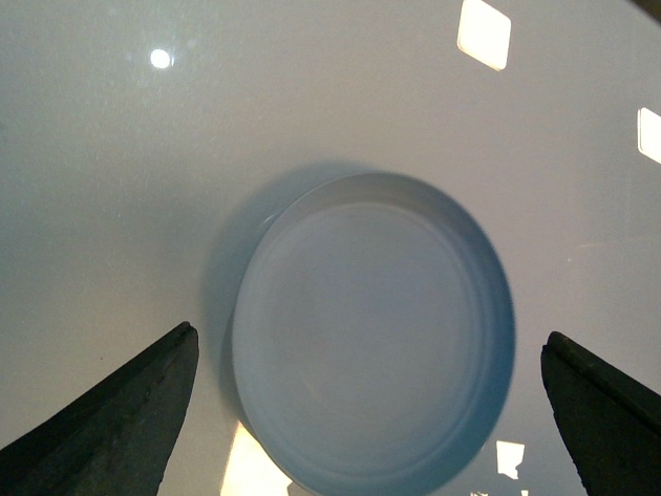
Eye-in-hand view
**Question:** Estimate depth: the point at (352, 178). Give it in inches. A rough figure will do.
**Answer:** Its depth is about 11 in.

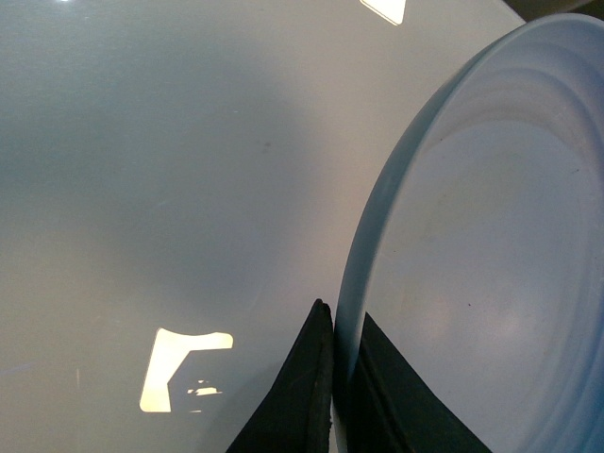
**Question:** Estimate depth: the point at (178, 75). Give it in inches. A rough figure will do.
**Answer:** Its depth is about 11 in.

